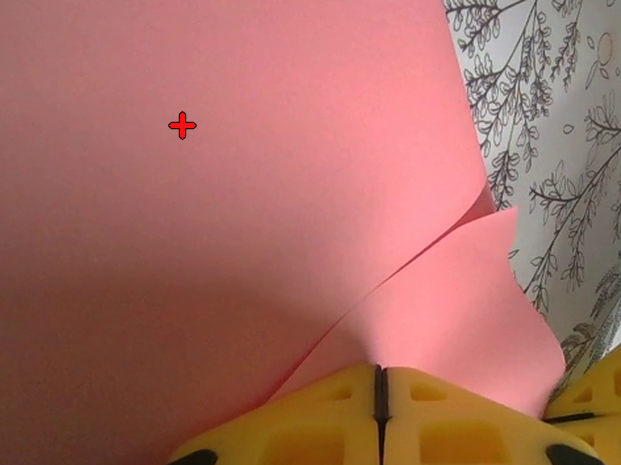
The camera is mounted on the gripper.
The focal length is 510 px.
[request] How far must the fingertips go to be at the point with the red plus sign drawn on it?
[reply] 5.9 cm
